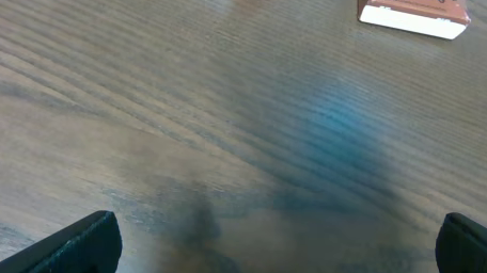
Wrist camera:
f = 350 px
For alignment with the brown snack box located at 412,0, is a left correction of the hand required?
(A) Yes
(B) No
(B) No
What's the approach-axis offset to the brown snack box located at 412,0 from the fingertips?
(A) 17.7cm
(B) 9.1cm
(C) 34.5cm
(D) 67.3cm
(A) 17.7cm
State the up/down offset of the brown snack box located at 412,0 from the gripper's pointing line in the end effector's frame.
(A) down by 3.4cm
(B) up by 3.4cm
(B) up by 3.4cm
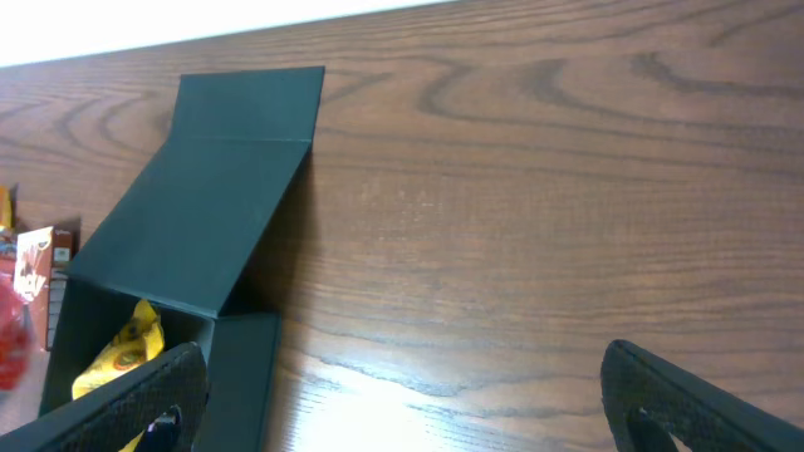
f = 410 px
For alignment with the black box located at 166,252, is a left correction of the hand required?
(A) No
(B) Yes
(B) Yes
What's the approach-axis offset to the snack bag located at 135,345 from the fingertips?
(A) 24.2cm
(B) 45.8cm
(A) 24.2cm
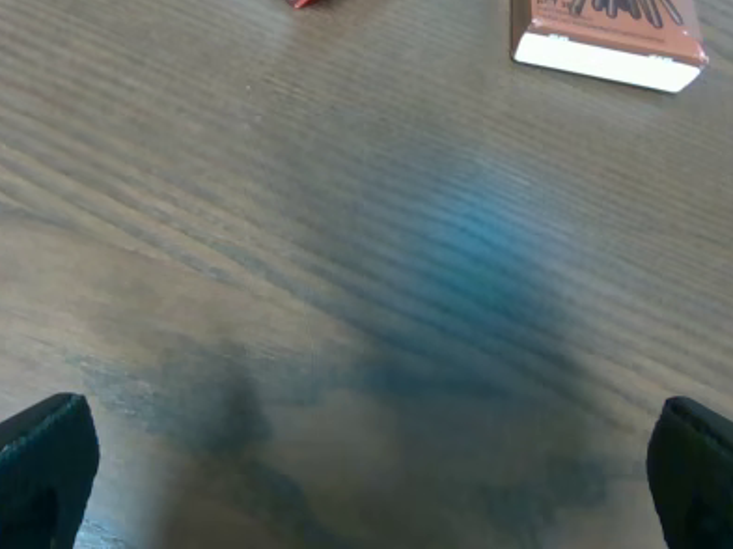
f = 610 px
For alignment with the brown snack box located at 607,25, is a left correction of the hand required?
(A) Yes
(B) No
(B) No
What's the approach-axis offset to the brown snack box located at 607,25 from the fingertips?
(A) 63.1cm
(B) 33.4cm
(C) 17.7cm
(C) 17.7cm
